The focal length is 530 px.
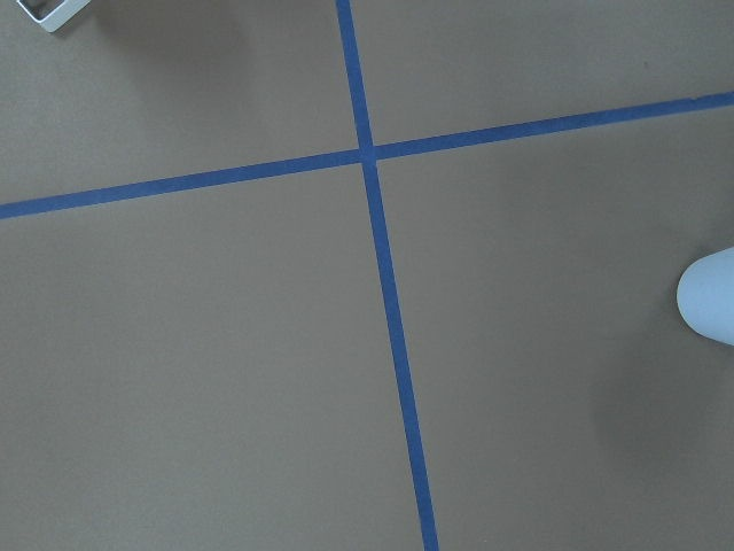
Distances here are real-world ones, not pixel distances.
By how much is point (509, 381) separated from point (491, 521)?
97mm

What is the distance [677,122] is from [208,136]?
328 mm

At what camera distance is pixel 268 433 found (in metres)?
0.365

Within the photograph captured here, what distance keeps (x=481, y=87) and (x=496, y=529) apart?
0.305m

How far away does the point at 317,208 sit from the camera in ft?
1.211

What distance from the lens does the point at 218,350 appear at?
36.6 cm

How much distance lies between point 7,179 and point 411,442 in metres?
0.332

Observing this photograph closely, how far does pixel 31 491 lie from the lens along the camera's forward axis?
36.3cm

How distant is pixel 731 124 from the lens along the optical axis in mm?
374

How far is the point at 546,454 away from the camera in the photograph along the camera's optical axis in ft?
1.205

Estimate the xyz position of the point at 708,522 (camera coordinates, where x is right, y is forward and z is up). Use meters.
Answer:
(0.237, 0.368, -0.170)

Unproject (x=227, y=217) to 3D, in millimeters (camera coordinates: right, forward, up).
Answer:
(-97, 368, 42)

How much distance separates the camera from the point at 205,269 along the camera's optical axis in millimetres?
367

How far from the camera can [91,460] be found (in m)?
0.364

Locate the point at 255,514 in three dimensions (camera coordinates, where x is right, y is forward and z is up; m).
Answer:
(-0.077, 0.364, -0.161)

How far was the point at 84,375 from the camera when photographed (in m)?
0.365

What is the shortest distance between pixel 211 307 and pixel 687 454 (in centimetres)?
34.5

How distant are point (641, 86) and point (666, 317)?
162mm
